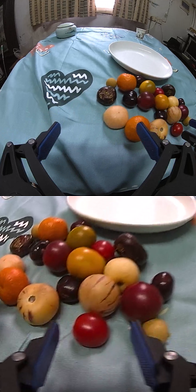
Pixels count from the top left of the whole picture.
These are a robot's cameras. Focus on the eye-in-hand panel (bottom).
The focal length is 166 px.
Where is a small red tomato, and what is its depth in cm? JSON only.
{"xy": [90, 328], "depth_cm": 13.7}
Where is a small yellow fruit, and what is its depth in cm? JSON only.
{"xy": [156, 328], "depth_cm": 13.4}
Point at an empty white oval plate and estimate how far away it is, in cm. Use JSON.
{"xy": [132, 203], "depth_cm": 30.4}
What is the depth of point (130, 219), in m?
0.267
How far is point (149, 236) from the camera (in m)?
0.244
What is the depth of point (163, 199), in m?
0.310
